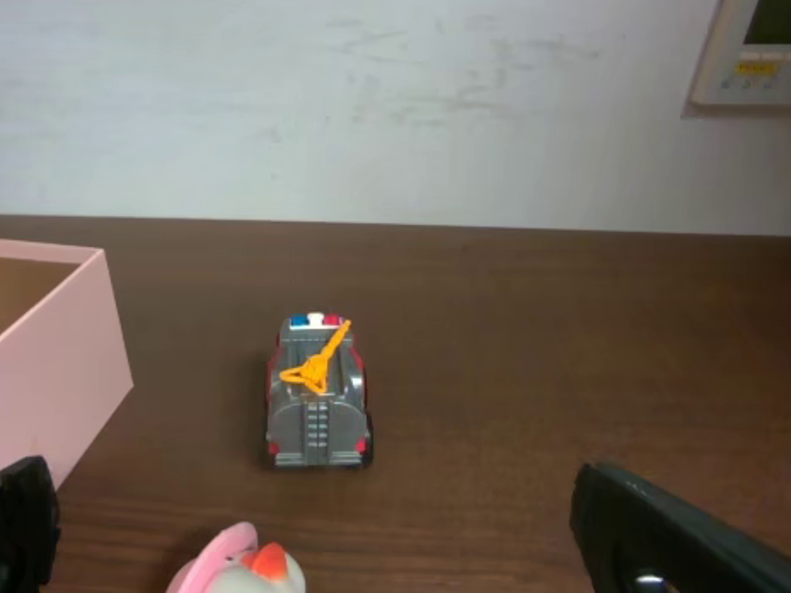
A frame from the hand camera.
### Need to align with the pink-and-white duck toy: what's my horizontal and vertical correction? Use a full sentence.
The planar move that aligns the end effector with the pink-and-white duck toy is 1.4 in left and 4.9 in down.

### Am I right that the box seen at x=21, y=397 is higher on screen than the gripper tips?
Yes.

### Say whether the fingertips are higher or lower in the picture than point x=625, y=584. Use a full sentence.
The fingertips are higher in the picture.

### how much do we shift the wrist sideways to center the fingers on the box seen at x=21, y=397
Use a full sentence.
To line the gripper up with the box, it needs to move 5.6 in left.

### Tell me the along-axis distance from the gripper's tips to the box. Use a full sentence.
Along the tool axis, the box sits beyond the tool tip by 5.5 in.

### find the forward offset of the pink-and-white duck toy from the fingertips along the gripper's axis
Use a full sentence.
The approach depth from the fingertips to the pink-and-white duck toy is about 3.2 in.

